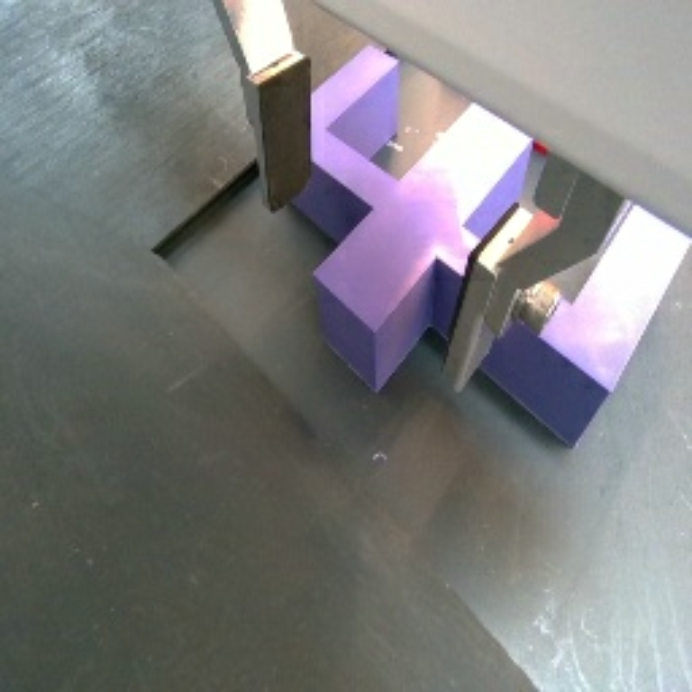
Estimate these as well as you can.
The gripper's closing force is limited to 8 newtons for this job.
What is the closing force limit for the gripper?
The closing force is limited to 8 newtons.
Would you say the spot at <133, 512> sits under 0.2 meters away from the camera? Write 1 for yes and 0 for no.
1
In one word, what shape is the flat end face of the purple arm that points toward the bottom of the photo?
Rectangular
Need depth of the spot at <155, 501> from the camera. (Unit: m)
0.091 meters
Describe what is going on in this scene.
A gripper with two metal fingers is positioned around a purple block with several arms. The block is on a dark grey, scuffed surface. A plain grey part covers the upper right corner of the view.
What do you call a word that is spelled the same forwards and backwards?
A palindrome
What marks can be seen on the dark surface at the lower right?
It has pale, whitish scuffs and streaks.
